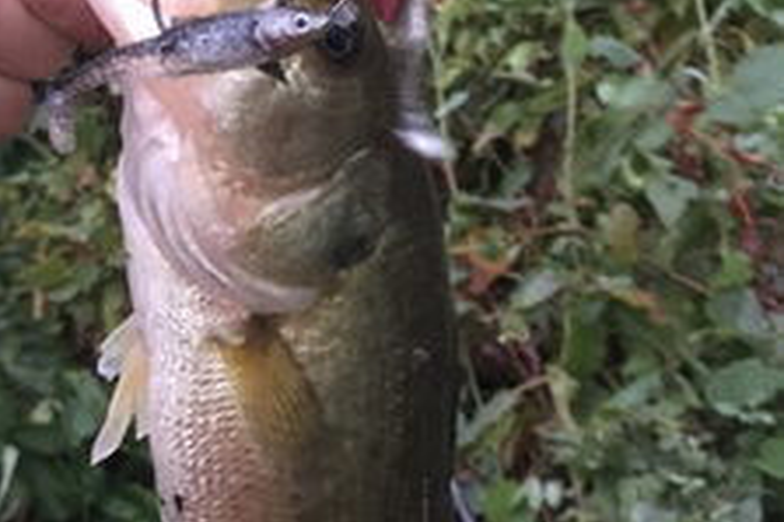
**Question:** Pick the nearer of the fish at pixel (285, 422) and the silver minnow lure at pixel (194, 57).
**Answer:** the silver minnow lure

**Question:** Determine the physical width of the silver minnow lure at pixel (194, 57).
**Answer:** around 1.2 cm

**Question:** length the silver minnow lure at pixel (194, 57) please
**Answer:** around 7.0 cm

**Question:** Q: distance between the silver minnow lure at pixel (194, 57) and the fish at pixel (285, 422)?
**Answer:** around 10.8 cm

